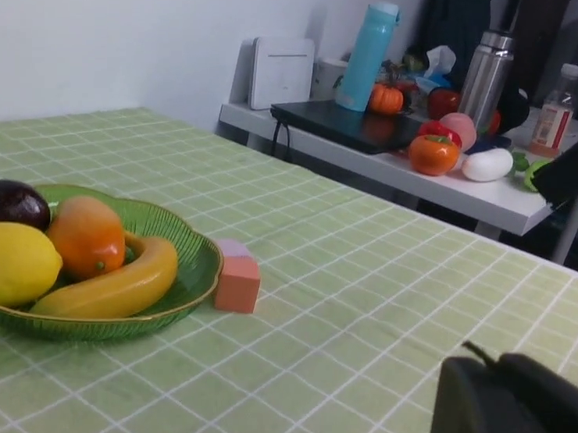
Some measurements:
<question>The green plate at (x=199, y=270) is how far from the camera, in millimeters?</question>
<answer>614 millimeters</answer>
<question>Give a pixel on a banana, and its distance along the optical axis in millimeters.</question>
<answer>(x=114, y=290), 513 millimeters</answer>
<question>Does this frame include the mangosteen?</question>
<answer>yes</answer>
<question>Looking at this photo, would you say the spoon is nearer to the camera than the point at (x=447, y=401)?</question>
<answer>spoon not visible</answer>
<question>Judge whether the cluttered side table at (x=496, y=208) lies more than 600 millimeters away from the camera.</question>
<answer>yes</answer>
